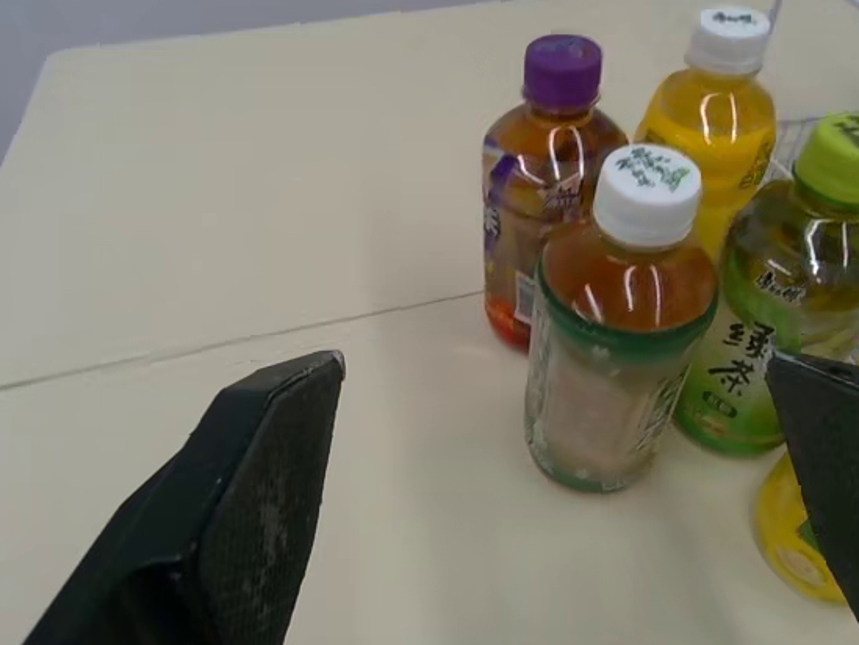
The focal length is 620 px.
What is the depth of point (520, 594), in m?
0.25
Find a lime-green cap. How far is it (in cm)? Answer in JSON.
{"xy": [853, 160], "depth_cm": 18.2}
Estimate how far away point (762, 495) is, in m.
0.26
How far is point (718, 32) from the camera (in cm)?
23.1
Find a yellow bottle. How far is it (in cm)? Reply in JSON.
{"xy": [711, 110], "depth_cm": 24.8}
